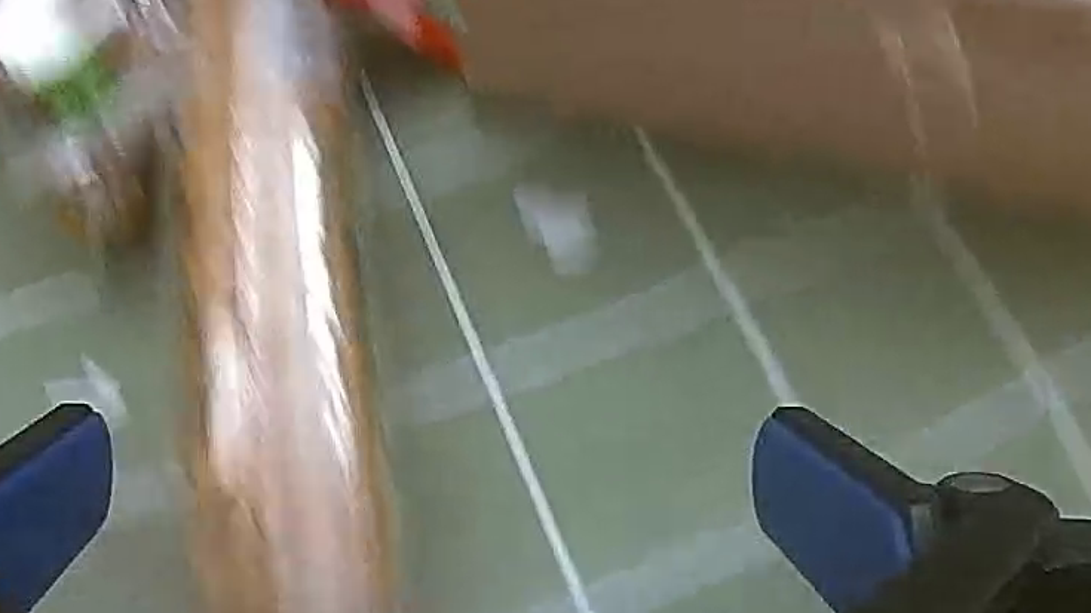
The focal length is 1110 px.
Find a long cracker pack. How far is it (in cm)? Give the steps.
Position in the image: (287, 328)
Endpoints: (188, 340), (362, 327)
Size in the image = sqrt((362 - 188)^2 + (340 - 327)^2) = 174 px
Actual size ≈ 3.0 cm
Depth = focal length * actual size / size in the image = 1110 * 3.0 / 174 = 19.1 cm
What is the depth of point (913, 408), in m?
0.19
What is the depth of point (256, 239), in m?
0.19
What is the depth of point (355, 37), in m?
0.25
